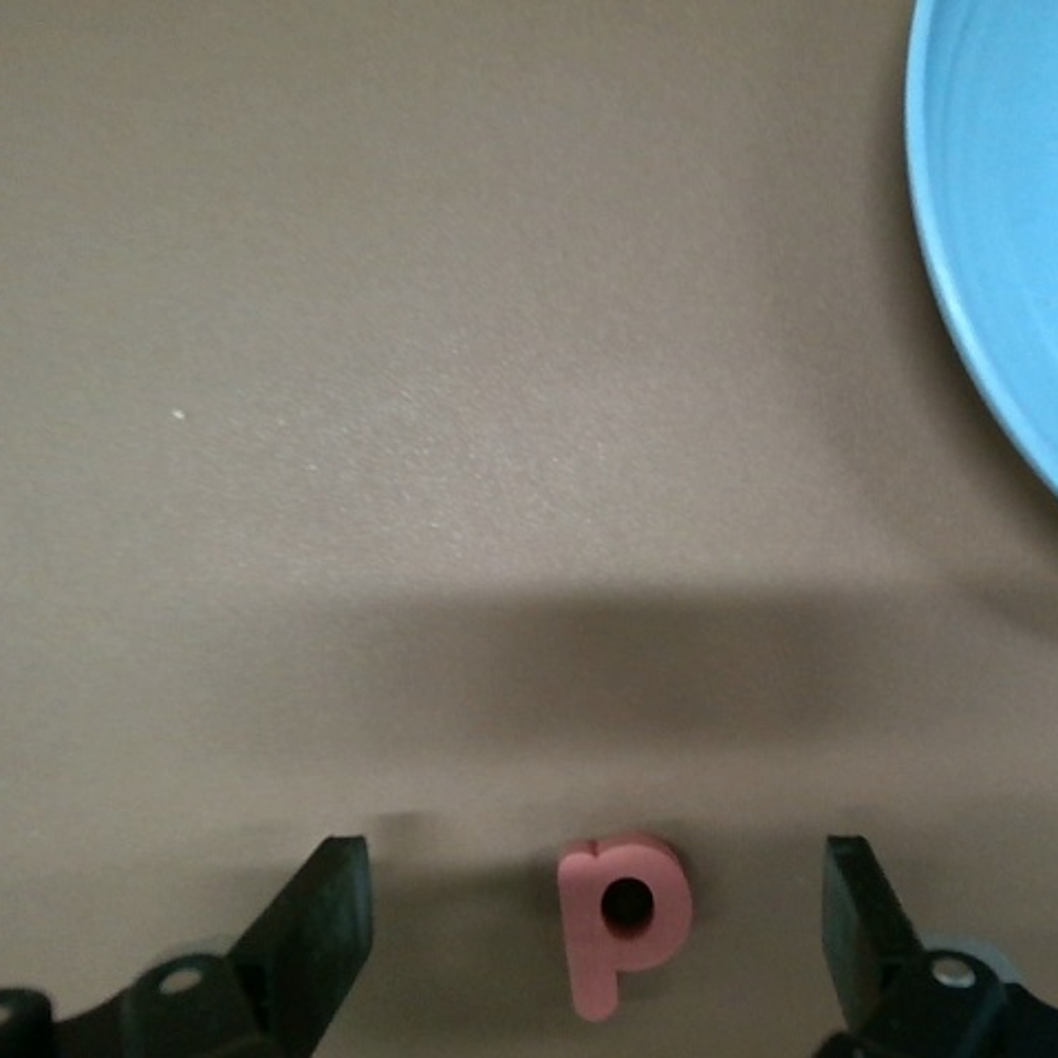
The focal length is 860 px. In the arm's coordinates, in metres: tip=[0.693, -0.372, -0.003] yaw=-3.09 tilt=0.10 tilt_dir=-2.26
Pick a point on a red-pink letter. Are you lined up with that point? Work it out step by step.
Red-pink letter: pixel (620, 918)
Going straight down, the gripper lands at: (596, 861)
Gap right in the image ≈ 0.004 m
Gap up in the image ≈ -0.012 m
Image right, in the arm's axes = (cos(yaw), sin(yaw)) = (cos(-3.09), sin(-3.09)) = (-0.999, -0.052)
Image up, in the arm's axes = (-sin(yaw), cos(yaw)) = (0.052, -0.999)
Move = gap right * image right + gap up * image up = 0.004 * (-0.999, -0.052) + (-0.012) * (0.052, -0.999) = (-0.005, 0.012) m
Target = tip + move = (0.693, -0.372) + (-0.005, 0.012) = (0.688, -0.360) m
Distance to move = sqrt((-0.005)^2 + 0.012^2) = 0.013 m
Lined up (within 0.02 m)? 0.013 < 0.02, so yes
